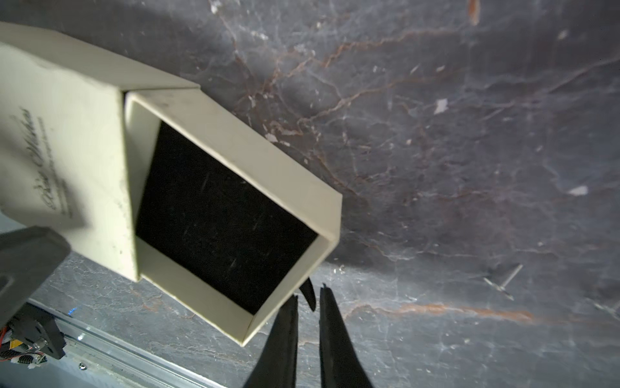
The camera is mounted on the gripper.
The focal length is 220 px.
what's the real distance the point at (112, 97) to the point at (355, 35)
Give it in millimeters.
78 millimetres
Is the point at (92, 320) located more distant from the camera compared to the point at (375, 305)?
Yes
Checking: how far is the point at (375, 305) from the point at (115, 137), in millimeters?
128 millimetres
